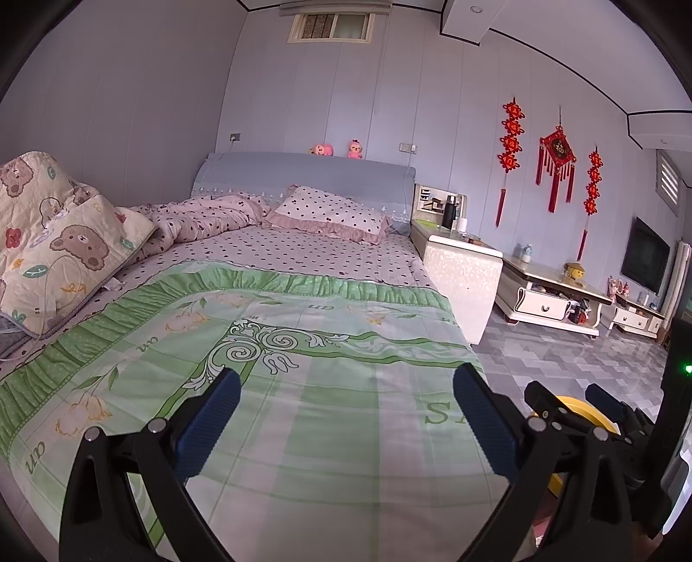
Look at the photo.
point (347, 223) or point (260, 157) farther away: Point (260, 157).
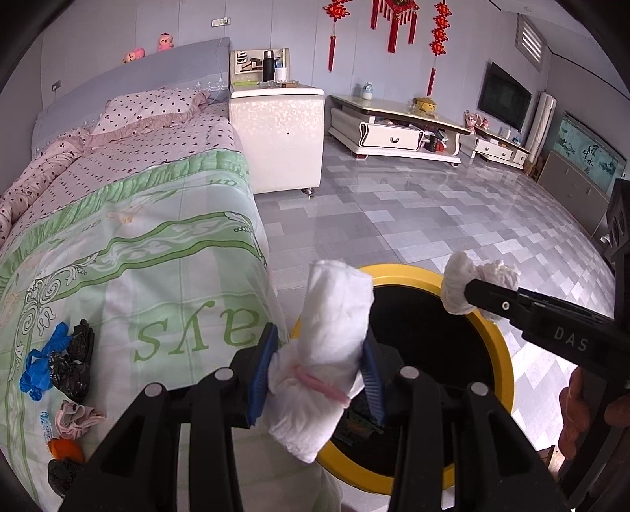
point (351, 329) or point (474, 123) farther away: Point (474, 123).
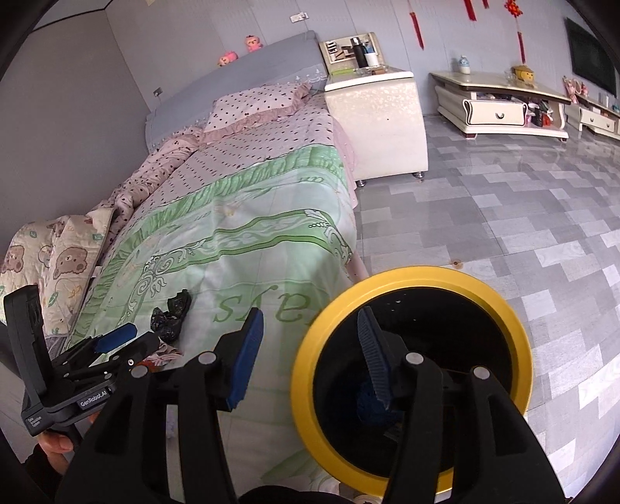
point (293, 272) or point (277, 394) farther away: Point (293, 272).
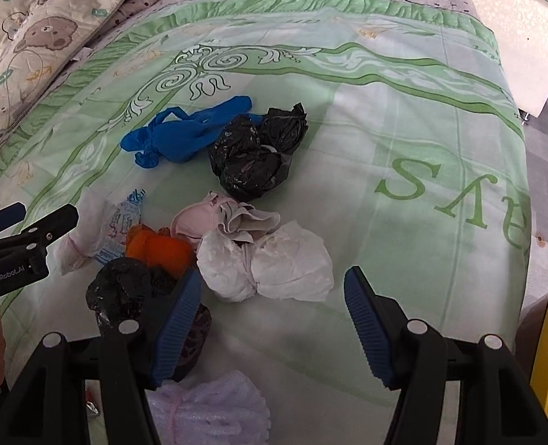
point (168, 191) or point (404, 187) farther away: Point (168, 191).
